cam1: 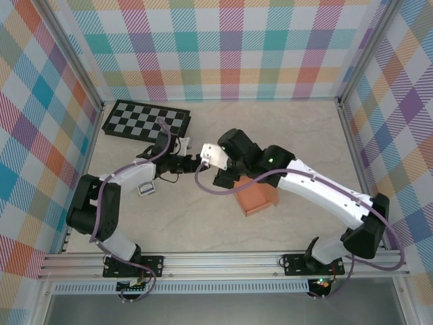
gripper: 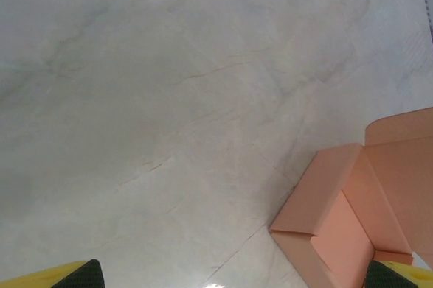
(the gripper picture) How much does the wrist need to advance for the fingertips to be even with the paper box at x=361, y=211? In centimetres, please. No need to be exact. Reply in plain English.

About 18 cm, forward only.

